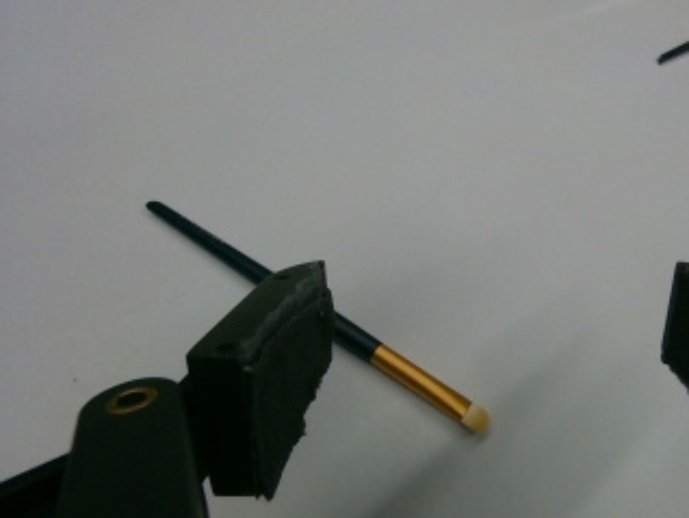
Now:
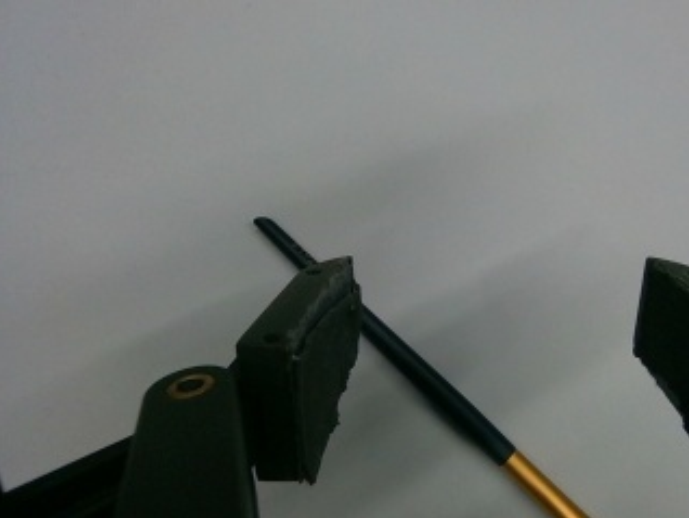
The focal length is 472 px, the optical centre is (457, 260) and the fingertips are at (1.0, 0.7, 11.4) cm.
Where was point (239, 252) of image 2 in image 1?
[133, 232]
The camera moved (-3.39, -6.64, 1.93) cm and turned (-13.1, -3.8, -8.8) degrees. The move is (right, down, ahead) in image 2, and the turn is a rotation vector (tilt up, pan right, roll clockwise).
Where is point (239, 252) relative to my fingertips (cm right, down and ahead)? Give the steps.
Match in image 1: (133, 232)
Lens distortion: small
With the camera's turn undone = (133, 232) rotated by (13.1, 3.8, 8.8) degrees = (178, 76)
Parallax in y = 76 - 252 = -176 px
Pixels from centre = 76 - 260 = -184 px
Depth = (focal length * move down - pixels from centre * move ahead) / parallax = (472 * (-6.64) - (-184) * 1.93) / (-176) = (-3134.08 - (-355.12)) / (-176) = -2778.96 / (-176) = 15.8 cm
Right of the camera = (x - centre x) * depth / focal length = (239 - 457) * 15.8 / 472 = -7.3 cm
Down from the camera = (y - centre y) * depth / focal length = (252 - 260) * 15.8 / 472 = -0.3 cm
From the fingertips = (right, down, depth) - fingertips = (-7.3, -0.3, 15.8) - (1.0, 0.7, 11.4) = (-8.3, -1.0, 4.4) cm
If I closed now, would that point be between the fingertips? no
